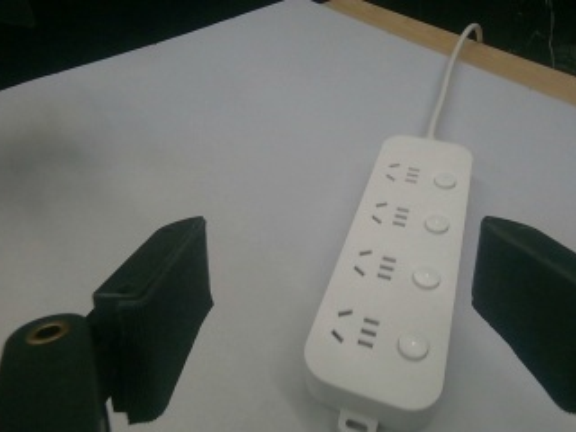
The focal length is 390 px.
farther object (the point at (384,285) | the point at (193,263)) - the point at (384,285)
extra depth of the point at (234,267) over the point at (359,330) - 3 inches
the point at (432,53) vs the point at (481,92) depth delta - 3 inches
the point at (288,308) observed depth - 10 inches
